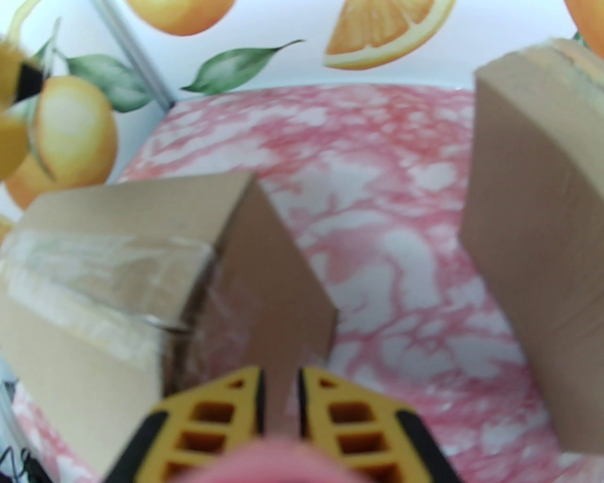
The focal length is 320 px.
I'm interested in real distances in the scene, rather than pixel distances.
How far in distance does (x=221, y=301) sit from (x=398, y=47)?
0.425m

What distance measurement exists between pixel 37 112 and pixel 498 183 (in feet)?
2.112

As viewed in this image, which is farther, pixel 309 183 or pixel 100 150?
pixel 100 150

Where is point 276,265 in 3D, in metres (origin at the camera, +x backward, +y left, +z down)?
(-0.143, 0.003, 0.018)

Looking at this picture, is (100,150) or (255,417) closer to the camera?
(255,417)

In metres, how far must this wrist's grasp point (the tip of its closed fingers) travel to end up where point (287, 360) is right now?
0.068

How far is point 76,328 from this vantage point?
0.098m

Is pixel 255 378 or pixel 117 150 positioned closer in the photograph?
pixel 255 378

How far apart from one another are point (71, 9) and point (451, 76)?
0.690 metres

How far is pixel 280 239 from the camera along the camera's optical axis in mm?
145

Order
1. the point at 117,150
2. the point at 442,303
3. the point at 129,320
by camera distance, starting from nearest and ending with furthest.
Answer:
the point at 129,320 < the point at 442,303 < the point at 117,150

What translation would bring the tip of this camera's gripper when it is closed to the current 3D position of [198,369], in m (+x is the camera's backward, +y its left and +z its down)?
(-0.002, 0.030, -0.003)

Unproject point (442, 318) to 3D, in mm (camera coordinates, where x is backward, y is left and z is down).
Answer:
(-212, -124, 71)

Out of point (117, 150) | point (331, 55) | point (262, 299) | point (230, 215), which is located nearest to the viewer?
point (230, 215)

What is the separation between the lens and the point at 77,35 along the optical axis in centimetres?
41.0

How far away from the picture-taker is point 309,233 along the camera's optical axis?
0.988 ft

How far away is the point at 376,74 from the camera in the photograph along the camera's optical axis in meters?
0.421

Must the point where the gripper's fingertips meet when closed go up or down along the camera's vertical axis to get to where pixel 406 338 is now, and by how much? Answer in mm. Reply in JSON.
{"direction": "down", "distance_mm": 36}

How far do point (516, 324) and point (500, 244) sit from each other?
0.220ft

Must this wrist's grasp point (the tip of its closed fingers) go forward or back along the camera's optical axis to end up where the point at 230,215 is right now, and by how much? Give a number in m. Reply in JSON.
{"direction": "forward", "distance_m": 0.021}

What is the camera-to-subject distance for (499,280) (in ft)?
0.593

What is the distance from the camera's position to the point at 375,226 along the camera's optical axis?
0.280 m

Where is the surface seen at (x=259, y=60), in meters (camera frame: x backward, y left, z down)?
(-0.485, 0.041, -0.286)

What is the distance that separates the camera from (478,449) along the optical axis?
14.1 centimetres

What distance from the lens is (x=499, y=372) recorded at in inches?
6.64

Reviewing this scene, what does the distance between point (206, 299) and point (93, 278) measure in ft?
0.165

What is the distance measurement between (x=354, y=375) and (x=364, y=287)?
7.4 centimetres
